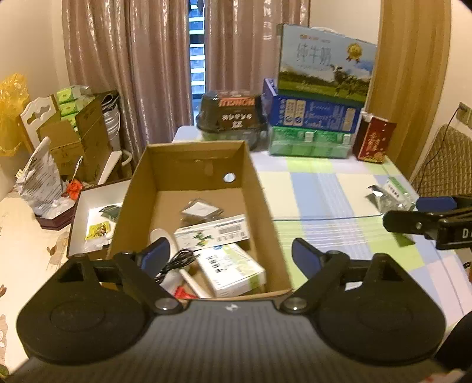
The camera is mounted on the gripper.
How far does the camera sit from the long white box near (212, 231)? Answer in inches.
~14.5 in.
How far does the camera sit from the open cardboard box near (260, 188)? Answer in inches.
~13.5 in.
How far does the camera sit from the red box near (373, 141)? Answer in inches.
~23.3 in.
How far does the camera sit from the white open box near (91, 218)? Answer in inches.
~30.5 in.
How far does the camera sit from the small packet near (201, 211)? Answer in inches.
~16.3 in.
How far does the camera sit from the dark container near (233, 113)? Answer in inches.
~22.5 in.
